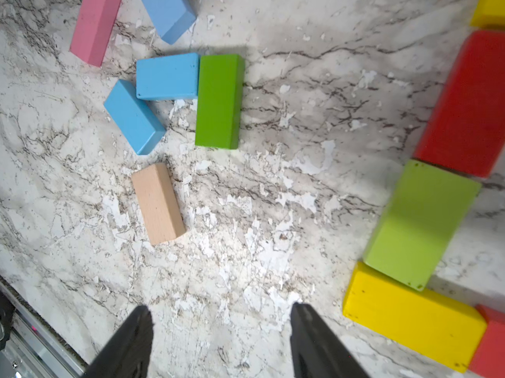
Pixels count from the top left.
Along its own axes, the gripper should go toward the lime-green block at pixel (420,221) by 0.108 m right and 0.005 m up.
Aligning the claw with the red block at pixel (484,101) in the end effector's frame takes 0.127 m right and 0.062 m up.
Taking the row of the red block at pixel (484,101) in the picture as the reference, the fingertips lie below it.
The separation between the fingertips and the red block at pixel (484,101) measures 0.155 m.
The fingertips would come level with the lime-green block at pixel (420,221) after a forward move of 0.051 m.
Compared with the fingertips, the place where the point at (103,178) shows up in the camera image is higher.
